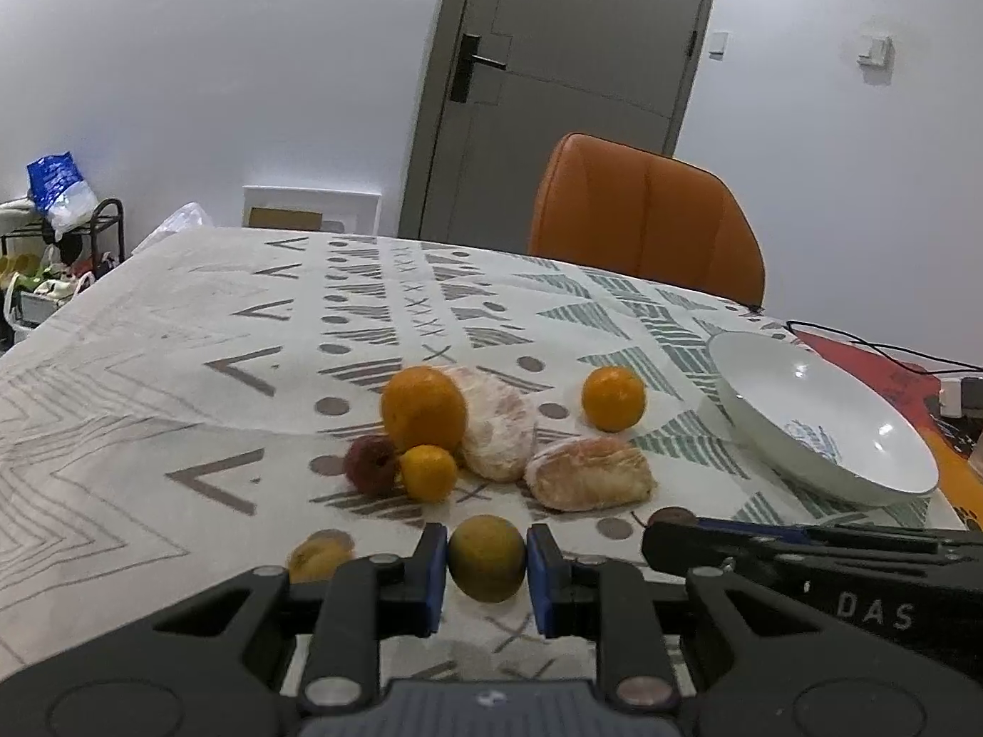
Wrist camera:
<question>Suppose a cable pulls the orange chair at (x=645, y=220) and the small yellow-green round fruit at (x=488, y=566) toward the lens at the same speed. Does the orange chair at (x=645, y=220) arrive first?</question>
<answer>no</answer>
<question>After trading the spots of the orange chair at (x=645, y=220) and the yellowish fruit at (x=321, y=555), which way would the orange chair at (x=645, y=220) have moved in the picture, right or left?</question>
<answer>left</answer>
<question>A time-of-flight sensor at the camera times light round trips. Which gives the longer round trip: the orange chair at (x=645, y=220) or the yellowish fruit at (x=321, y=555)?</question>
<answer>the orange chair</answer>
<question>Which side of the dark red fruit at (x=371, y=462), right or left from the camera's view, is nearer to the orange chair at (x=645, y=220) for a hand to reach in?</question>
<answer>right</answer>
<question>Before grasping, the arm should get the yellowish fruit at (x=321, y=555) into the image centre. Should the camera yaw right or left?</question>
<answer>left</answer>
